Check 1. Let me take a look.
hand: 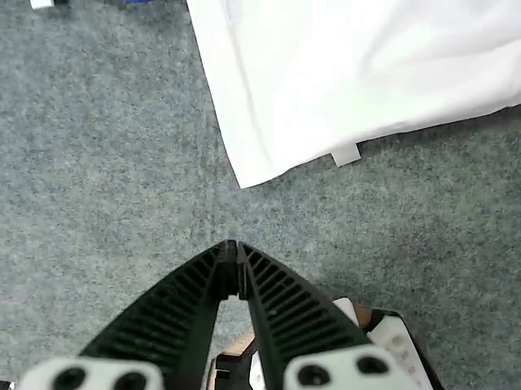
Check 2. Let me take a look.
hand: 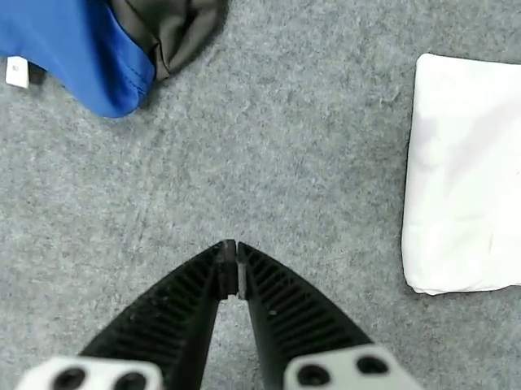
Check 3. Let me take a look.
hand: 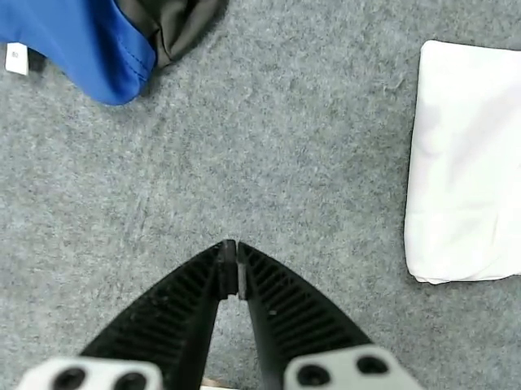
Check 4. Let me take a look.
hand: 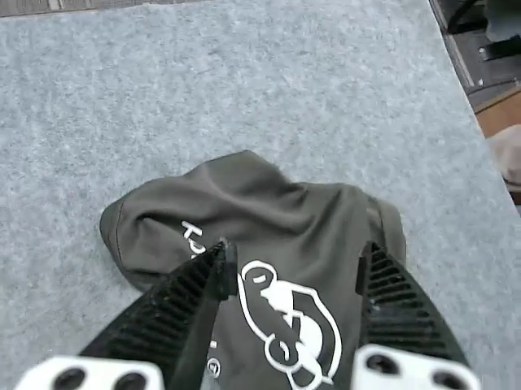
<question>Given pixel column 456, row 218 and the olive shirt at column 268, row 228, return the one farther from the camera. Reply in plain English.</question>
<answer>My answer is pixel column 456, row 218.</answer>
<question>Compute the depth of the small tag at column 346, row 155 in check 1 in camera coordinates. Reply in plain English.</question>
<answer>It's about 20.6 cm away.</answer>
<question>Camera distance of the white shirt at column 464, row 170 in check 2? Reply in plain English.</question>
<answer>Maybe 24.3 cm.</answer>
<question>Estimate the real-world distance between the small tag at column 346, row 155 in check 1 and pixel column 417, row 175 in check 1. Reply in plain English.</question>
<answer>That's roughly 4.0 cm.</answer>
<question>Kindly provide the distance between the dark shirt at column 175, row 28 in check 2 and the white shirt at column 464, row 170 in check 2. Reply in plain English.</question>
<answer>Just about 20.3 cm.</answer>
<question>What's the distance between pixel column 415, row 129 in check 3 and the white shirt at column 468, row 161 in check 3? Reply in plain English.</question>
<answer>My estimate is 4.2 cm.</answer>
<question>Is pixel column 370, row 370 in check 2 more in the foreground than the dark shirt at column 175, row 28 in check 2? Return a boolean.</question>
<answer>True</answer>
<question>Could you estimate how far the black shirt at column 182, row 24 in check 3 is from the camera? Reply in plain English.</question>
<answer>Approximately 21.9 cm.</answer>
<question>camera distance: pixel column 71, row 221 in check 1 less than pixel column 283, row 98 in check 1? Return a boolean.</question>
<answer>False</answer>
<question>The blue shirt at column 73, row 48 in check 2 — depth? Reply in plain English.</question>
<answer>19.9 cm or so.</answer>
